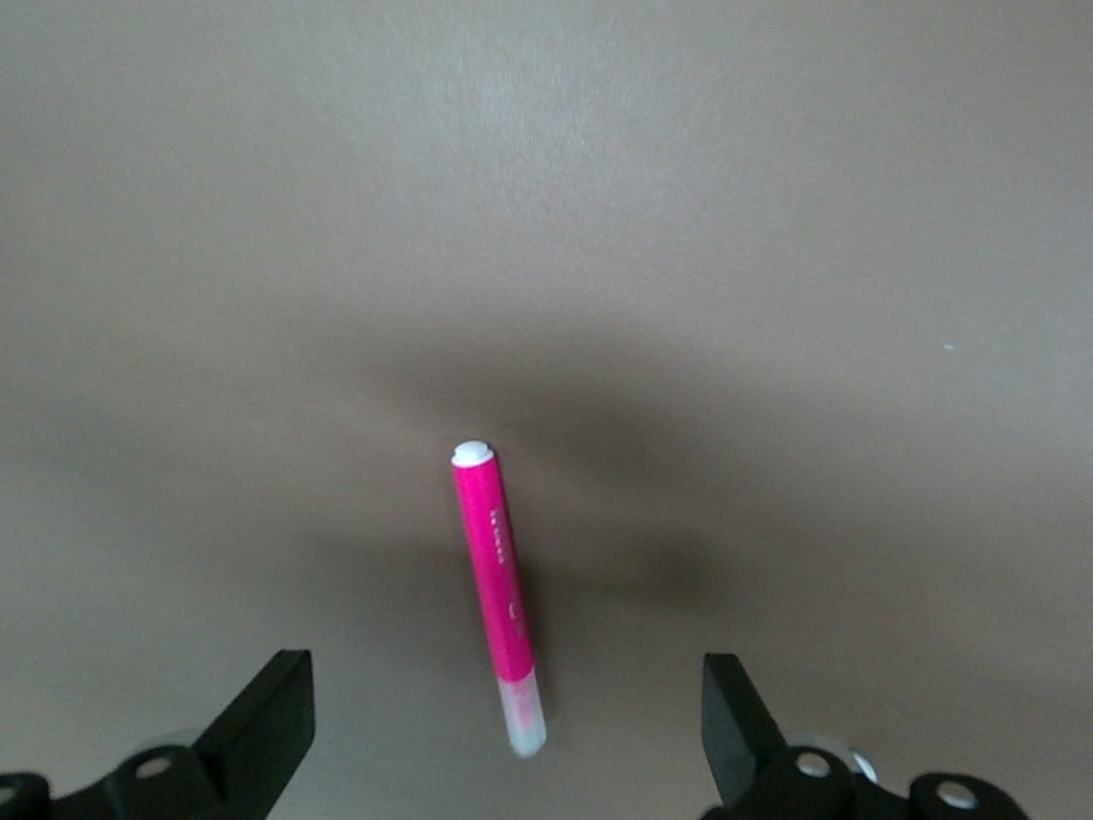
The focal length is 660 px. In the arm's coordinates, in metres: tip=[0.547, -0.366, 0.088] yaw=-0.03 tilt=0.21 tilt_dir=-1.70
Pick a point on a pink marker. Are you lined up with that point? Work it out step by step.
Pink marker: at (475, 470)
Where the gripper would land: (529, 509)
Offset right in the image ≈ -0.019 m
Offset up in the image ≈ 0.019 m
Image right, in the arm's axes = (cos(yaw), sin(yaw)) = (cos(-0.03), sin(-0.03)) = (1.000, -0.030)
Image up, in the arm's axes = (-sin(yaw), cos(yaw)) = (0.030, 1.000)
Move = offset right × image right + offset up × image up = -0.019 × (1.000, -0.030) + 0.019 × (0.030, 1.000) = (-0.018, 0.020) m
New position = tip + move = (0.547, -0.366) + (-0.018, 0.020) = (0.529, -0.346) m
Distance to move = √((-0.018)² + 0.020²) = 0.027 m
Lined up (within 0.02 m)? 0.027 ≥ 0.02, so no
